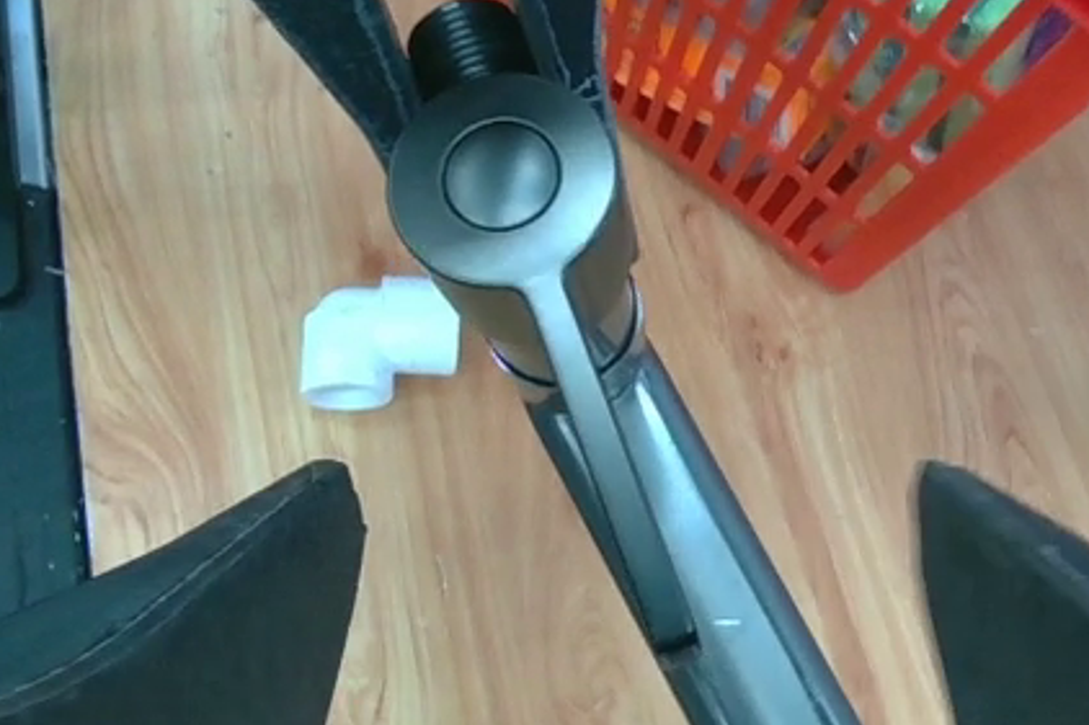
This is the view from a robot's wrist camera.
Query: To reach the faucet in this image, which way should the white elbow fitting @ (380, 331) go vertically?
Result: up
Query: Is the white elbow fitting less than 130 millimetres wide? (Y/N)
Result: Y
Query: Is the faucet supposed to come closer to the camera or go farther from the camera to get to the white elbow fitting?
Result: farther
